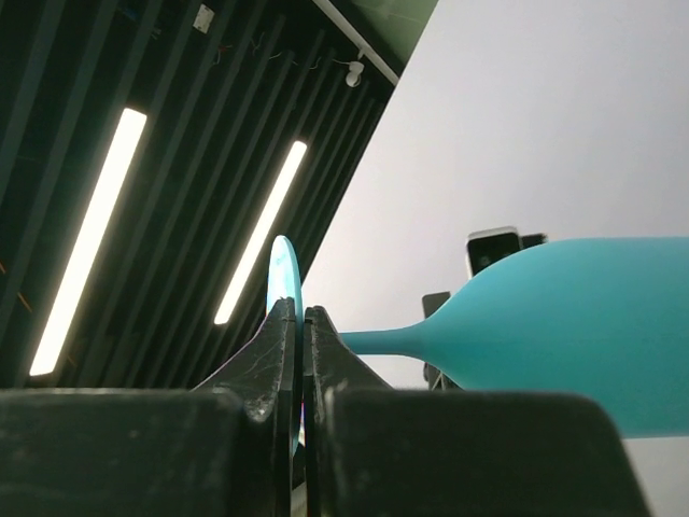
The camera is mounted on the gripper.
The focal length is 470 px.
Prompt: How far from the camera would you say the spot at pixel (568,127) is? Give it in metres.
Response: It's roughly 0.78 metres from the lens.

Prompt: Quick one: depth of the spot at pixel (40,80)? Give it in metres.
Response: I'd say 1.33 metres.

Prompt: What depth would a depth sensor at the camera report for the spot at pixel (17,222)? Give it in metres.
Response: Estimated at 1.49 metres.

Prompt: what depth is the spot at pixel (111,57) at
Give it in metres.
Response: Maybe 1.52 metres.

